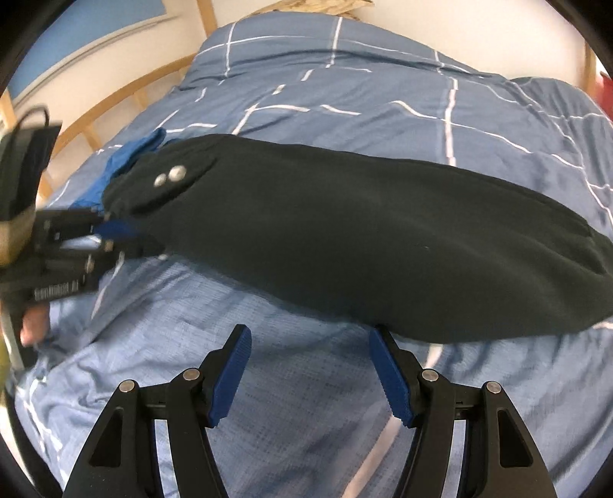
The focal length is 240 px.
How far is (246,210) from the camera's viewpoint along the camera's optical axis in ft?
0.482

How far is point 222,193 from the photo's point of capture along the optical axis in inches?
6.14

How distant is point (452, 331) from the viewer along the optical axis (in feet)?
0.345

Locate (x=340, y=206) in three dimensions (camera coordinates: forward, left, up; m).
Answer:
(0.132, -0.017, 0.033)

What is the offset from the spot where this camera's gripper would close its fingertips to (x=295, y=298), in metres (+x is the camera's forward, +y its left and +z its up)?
(0.006, 0.009, 0.017)

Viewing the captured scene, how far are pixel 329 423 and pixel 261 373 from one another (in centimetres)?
4.7

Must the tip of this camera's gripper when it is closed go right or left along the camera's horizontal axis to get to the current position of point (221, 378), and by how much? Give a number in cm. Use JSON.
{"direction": "left", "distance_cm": 3.3}

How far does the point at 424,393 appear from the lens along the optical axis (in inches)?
2.60

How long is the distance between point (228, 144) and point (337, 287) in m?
0.161

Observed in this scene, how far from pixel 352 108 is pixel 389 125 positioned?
0.237ft

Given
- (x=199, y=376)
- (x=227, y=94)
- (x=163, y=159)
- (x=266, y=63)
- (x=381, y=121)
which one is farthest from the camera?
(x=266, y=63)

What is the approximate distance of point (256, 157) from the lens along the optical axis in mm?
172

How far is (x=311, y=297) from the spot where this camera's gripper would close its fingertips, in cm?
1.8

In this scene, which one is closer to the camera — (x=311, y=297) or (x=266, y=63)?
(x=311, y=297)

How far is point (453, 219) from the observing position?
0.442 feet

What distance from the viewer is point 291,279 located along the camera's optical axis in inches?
5.09

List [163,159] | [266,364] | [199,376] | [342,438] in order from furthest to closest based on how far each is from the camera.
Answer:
[163,159]
[266,364]
[342,438]
[199,376]

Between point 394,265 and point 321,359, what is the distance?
0.063m

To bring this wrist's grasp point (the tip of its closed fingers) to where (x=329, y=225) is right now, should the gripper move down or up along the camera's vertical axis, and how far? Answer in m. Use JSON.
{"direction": "up", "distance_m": 0.057}

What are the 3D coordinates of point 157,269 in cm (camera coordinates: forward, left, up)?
(18.3, 13.9, -0.5)

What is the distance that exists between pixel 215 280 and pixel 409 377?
0.493ft

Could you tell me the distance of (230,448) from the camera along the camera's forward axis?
9.6 cm

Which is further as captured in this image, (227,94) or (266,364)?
(227,94)

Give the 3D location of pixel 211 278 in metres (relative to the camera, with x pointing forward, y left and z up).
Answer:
(0.175, 0.078, -0.011)

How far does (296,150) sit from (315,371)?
0.164 m

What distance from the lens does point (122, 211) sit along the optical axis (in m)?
0.149

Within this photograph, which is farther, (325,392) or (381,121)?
(381,121)
